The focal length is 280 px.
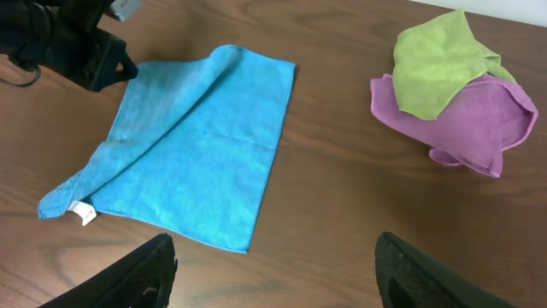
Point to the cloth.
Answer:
(214, 136)

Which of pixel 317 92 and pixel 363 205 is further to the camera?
pixel 317 92

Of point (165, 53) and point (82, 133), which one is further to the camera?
point (165, 53)

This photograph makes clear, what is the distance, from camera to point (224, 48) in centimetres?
44.4

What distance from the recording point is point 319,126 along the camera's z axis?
1.360 feet

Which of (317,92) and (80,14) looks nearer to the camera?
(80,14)

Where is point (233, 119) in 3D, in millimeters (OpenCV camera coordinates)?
(-56, -49, 416)

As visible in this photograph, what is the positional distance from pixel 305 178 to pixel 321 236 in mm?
79

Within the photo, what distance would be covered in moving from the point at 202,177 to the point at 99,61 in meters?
0.181

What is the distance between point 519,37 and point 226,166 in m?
0.554

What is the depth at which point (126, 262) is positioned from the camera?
7.4 cm

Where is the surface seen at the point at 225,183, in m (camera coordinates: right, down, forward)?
(-0.062, 0.042, 0.378)

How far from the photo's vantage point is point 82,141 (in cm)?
40.2

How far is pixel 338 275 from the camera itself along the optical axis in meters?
0.338

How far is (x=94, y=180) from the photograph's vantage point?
0.373m

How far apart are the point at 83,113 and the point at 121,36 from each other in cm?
15.5

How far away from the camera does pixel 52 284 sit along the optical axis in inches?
13.05

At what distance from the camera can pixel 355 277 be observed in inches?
13.28

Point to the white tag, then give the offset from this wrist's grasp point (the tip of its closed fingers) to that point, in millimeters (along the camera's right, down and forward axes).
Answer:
(83, 212), offset (-245, 44, 264)
